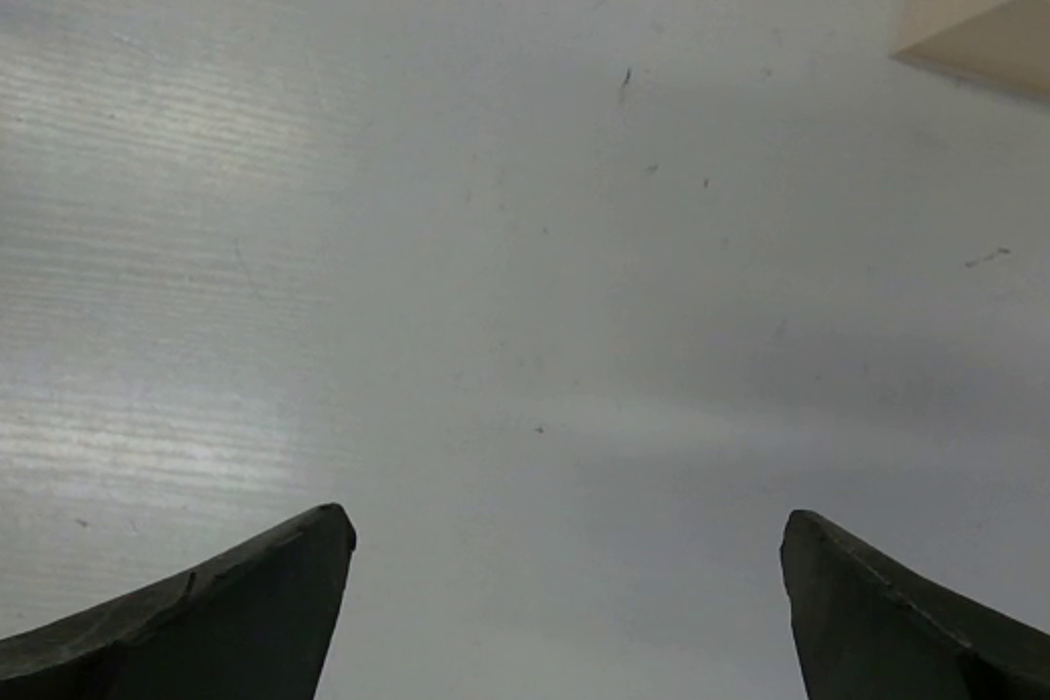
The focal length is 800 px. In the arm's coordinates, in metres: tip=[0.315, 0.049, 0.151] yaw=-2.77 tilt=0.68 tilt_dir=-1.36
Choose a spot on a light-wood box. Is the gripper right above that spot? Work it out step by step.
Light-wood box: at (1040, 19)
Spot straight below the gripper: (531, 400)
Error right in the image ≈ 0.143 m
Error up in the image ≈ 0.116 m
Image right, in the arm's axes = (cos(yaw), sin(yaw)) = (cos(-2.77), sin(-2.77)) = (-0.932, -0.363)
Image up, in the arm's axes = (-sin(yaw), cos(yaw)) = (0.363, -0.932)
Move = error right · image right + error up · image up = 0.143 · (-0.932, -0.363) + 0.116 · (0.363, -0.932) = (-0.091, -0.160) m
Goal = tip + move = (0.315, 0.049) + (-0.091, -0.160) = (0.224, -0.111) m
Length of the move = √((-0.091)² + (-0.160)²) = 0.184 m
Lined up (within 0.02 m)? 0.184 ≥ 0.02, so no
